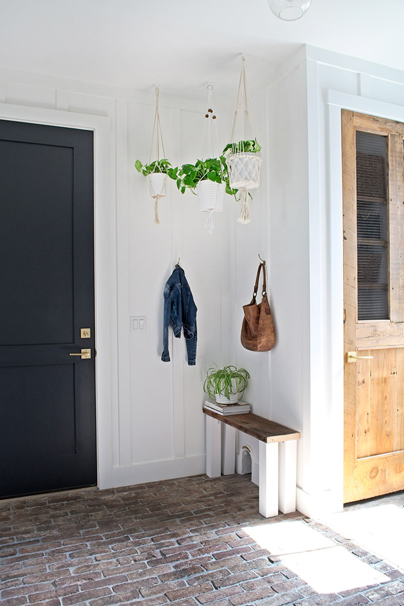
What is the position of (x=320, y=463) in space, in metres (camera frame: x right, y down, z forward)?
(0.66, 0.89, 2.72)

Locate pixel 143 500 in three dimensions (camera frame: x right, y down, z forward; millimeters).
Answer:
(-349, 1185, 2951)

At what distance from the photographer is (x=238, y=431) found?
11.5 ft

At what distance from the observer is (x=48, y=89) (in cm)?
306

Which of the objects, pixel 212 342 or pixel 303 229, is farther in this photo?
pixel 212 342

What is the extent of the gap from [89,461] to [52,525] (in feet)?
1.83

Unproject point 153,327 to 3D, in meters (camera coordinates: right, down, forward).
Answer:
(-0.33, 0.17, 3.32)

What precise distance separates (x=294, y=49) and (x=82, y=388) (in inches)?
93.9

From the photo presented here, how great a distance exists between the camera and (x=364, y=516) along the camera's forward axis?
8.86 ft

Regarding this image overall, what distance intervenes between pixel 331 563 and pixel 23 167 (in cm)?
274

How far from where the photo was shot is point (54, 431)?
3080 millimetres

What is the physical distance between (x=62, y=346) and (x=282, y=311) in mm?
1387

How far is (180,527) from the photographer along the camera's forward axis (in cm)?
258

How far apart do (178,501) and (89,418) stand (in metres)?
0.76

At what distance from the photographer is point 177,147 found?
3.40 m

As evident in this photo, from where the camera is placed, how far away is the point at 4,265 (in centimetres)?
298

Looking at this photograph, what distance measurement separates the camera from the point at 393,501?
290 centimetres

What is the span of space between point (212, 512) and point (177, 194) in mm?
2036

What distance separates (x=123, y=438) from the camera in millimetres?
3209

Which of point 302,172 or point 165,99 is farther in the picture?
point 165,99

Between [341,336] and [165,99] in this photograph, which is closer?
[341,336]
